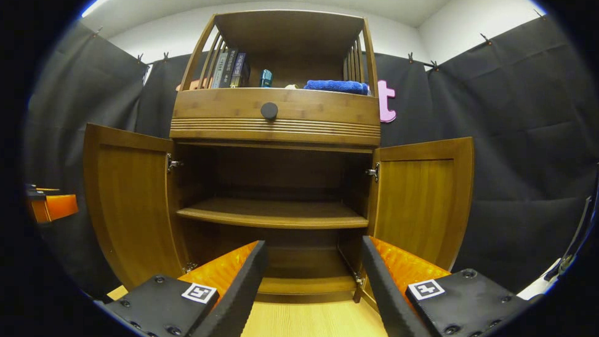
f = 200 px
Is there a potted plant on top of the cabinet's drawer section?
No, there isn't.

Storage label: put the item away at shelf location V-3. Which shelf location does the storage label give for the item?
V-3

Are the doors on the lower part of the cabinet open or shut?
Both are open.

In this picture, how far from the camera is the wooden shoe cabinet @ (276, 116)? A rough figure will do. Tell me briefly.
46 centimeters.

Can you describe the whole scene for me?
A brown wooden cabinet stands in front of dark curtains, with a few books and a blue item in its top compartment. Below that is a drawer with a dark round knob, then a lower section with empty shelves. Two gripper jaws with orange parts reach in from the bottom of the view.

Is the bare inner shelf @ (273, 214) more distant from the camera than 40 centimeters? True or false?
true

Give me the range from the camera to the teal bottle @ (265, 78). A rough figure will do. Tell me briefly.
Close to 75 centimeters.

